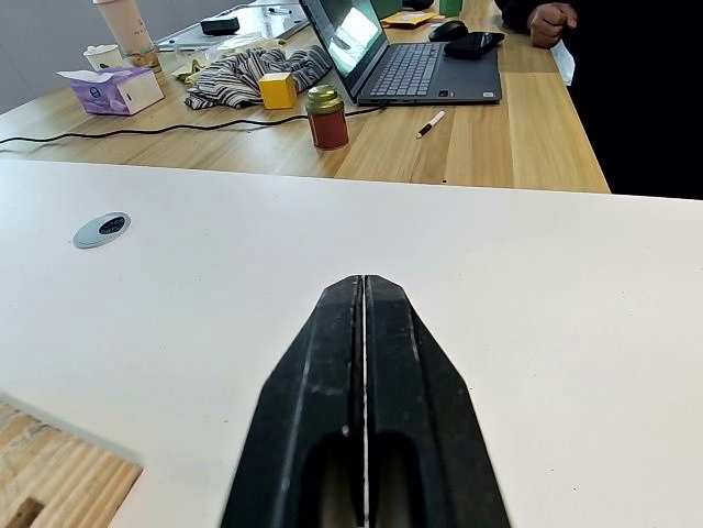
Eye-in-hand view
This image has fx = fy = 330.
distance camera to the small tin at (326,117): 0.470 meters
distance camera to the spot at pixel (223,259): 0.331 meters
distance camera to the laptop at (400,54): 0.743 meters
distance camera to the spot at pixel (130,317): 0.289 meters
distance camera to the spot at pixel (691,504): 0.163 meters
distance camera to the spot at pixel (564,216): 0.323 meters
